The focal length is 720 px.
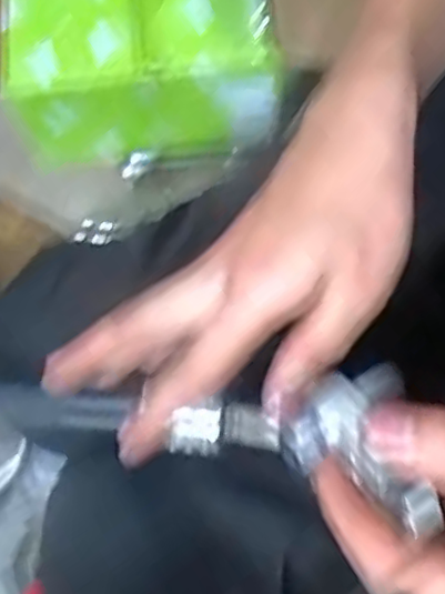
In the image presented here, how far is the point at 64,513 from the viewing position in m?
0.321

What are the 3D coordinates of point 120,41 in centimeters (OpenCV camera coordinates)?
(-10.6, -26.4, 72.8)

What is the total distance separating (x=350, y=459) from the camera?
24.0 cm

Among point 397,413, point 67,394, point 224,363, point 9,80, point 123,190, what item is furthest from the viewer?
point 123,190

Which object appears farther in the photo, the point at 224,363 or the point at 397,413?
the point at 224,363

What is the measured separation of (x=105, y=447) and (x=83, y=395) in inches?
1.38

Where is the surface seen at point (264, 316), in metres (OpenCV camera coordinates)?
(0.016, 0.007, 0.270)

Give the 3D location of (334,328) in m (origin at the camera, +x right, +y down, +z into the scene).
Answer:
(0.041, 0.011, 0.268)

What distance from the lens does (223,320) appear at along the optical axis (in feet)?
0.903

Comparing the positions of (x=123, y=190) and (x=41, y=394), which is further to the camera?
(x=123, y=190)

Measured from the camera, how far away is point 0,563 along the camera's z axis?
2.314 ft

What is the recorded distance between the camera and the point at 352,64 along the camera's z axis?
307 mm

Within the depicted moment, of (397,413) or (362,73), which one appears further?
(362,73)

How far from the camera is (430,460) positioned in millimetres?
218

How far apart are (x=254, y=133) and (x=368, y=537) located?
681 millimetres

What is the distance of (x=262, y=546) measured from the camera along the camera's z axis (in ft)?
1.012

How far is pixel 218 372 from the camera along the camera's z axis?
0.903ft

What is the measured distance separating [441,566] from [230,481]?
12.1cm

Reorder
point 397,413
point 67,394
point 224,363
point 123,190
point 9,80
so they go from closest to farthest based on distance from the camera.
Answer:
1. point 397,413
2. point 224,363
3. point 67,394
4. point 9,80
5. point 123,190

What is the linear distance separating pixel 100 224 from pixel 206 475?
56.4 cm

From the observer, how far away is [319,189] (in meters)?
0.268

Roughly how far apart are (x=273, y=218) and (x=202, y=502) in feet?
0.420

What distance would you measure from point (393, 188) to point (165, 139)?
0.604m
